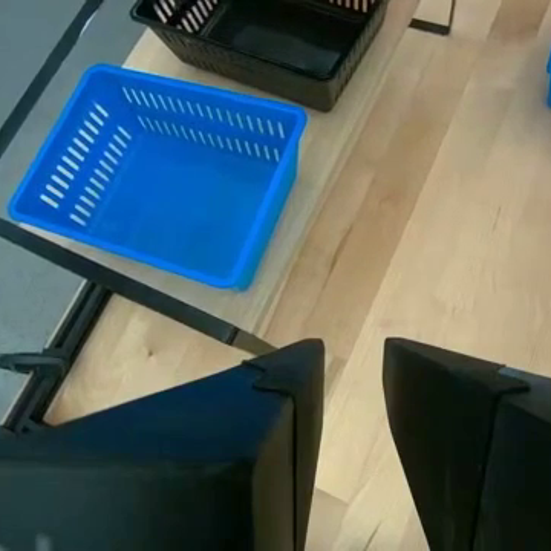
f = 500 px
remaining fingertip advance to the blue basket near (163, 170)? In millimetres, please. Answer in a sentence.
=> Measured along the approach axis, the fingertips are short of the blue basket near (163, 170) by 245 mm.
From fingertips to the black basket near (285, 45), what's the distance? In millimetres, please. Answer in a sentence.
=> The gap between the jaw tips and the black basket near (285, 45) is about 346 mm.
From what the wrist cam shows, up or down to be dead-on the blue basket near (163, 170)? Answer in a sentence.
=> To aim directly at the blue basket near (163, 170), the end effector must shift, in its own camera frame, up.
